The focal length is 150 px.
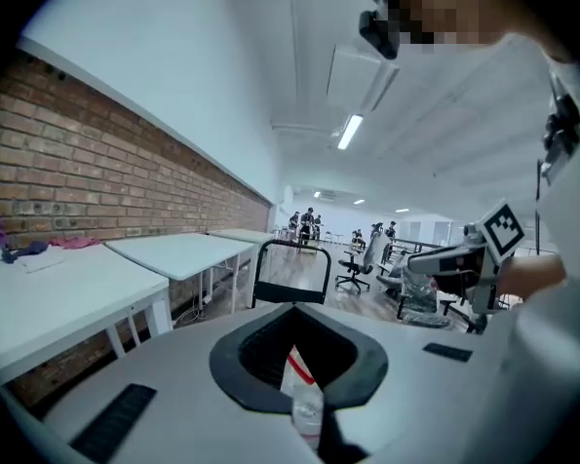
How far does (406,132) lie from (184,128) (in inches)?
160.00

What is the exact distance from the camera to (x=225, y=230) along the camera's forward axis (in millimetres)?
1727

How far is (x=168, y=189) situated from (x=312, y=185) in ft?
11.85

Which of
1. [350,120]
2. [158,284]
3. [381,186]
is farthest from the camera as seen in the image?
[381,186]

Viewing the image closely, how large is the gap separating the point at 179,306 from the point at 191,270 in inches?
39.98

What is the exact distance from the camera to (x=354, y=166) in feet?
11.93

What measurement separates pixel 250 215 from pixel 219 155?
152.2cm

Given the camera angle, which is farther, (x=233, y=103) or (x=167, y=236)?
(x=233, y=103)

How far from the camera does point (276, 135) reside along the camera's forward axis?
2846 mm

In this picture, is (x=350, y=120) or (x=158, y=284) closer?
(x=158, y=284)

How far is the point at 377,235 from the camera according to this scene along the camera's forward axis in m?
2.13

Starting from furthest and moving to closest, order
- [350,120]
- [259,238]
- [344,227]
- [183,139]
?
[344,227], [350,120], [259,238], [183,139]

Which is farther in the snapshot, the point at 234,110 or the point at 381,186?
the point at 381,186

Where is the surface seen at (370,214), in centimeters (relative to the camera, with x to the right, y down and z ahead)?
(253.2, -53.8, 426.5)

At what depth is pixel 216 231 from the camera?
150.5 centimetres

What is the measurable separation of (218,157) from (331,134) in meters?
2.34

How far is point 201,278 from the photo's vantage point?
1208 millimetres

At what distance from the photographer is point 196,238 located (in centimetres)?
100.7

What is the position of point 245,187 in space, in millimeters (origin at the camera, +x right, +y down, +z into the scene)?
(-696, -692, 2182)

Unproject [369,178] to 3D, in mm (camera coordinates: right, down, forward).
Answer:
(2214, -1477, 3671)

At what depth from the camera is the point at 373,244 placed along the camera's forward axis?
2.13 metres

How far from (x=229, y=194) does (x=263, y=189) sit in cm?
108.0

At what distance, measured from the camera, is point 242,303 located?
4.872 ft
